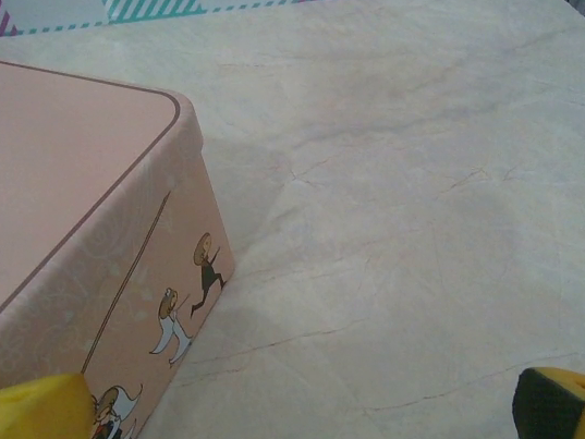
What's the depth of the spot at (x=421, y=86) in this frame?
About 28.4 cm

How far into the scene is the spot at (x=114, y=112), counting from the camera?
About 13.5 cm

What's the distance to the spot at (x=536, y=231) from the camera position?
About 19.9 cm

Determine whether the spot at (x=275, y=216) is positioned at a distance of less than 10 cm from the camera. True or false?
False

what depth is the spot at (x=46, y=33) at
About 38.3 cm

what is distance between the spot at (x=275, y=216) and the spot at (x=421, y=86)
About 14.4 cm

